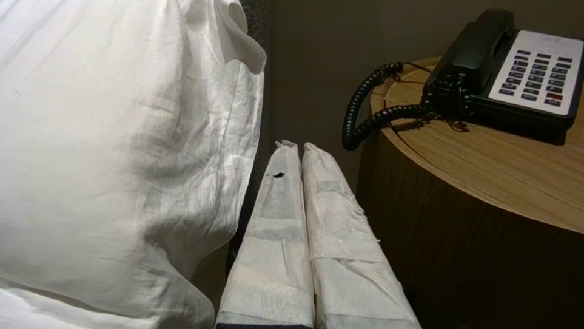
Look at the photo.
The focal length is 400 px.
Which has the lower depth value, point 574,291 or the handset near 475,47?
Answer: The closer one is point 574,291.
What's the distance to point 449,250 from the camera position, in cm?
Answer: Roughly 40.0 cm from the viewpoint.
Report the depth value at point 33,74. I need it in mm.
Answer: About 333 mm.
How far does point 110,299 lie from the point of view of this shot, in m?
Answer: About 0.258 m from the camera.
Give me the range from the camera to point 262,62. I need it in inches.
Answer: Depth: 18.1 in.
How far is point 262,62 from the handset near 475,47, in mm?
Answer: I'd say 253 mm.
